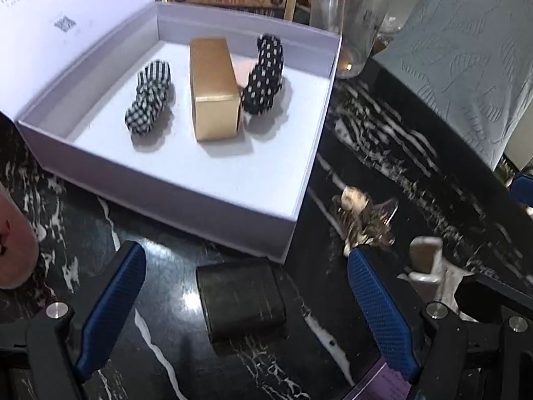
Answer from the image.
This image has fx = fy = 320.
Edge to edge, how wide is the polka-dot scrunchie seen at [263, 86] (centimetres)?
~2.8 cm.

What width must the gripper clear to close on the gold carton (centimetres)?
~3.7 cm.

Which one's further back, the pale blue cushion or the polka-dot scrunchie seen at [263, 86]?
The pale blue cushion.

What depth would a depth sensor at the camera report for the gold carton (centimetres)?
~23.7 cm.

